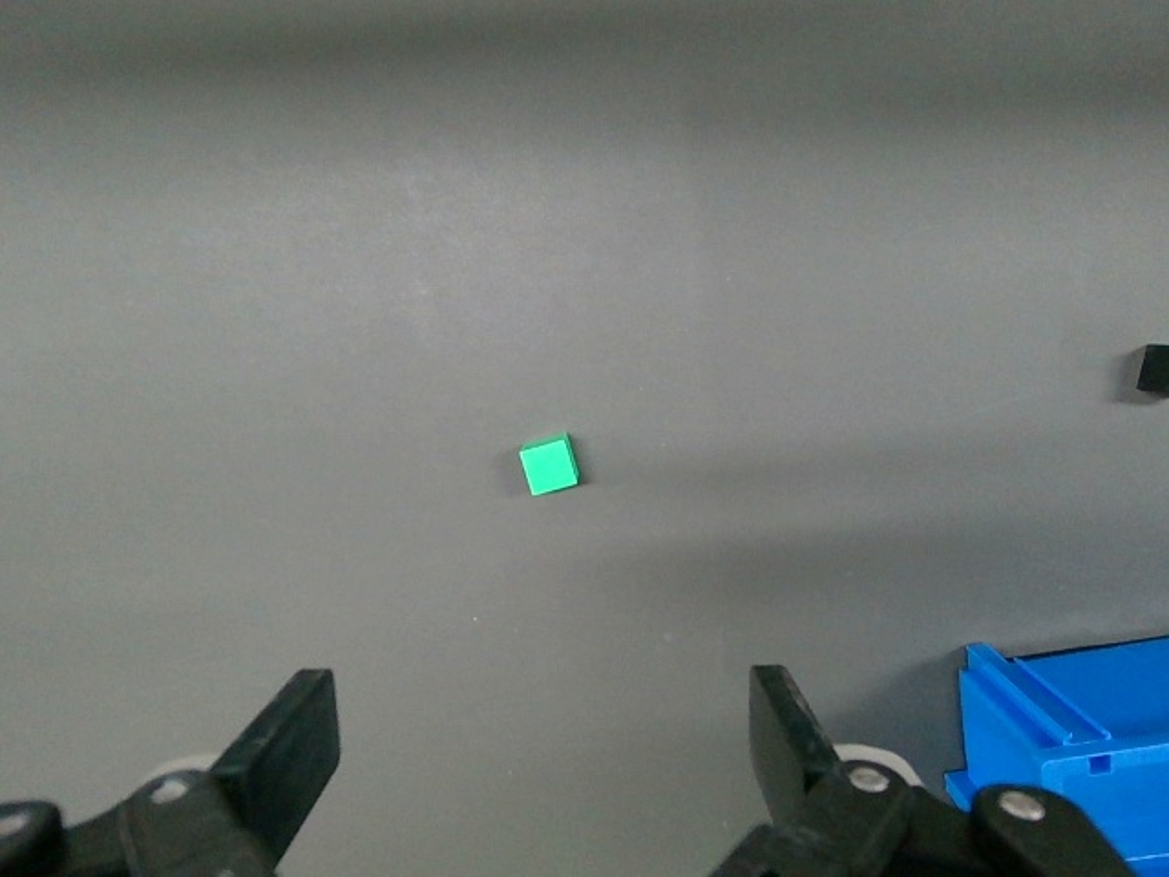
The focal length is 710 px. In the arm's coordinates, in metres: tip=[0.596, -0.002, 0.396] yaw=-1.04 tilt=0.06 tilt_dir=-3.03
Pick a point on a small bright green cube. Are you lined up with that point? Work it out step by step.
Small bright green cube: at (550, 464)
Spot straight below the gripper: (590, 451)
Error right in the picture ≈ -0.030 m
Error up in the picture ≈ -0.006 m
Picture right, in the arm's axes = (cos(yaw), sin(yaw)) = (cos(-1.04), sin(-1.04)) = (0.506, -0.862)
Picture up, in the arm's axes = (-sin(yaw), cos(yaw)) = (0.862, 0.506)
Move = error right × picture right + error up × picture up = -0.030 × (0.506, -0.862) + (-0.006) × (0.862, 0.506) = (-0.020, 0.023) m
New position = tip + move = (0.596, -0.002) + (-0.020, 0.023) = (0.576, 0.021) m
Distance to move = √((-0.020)² + 0.023²) = 0.030 m
Lined up (within 0.02 m)? 0.030 ≥ 0.02, so no
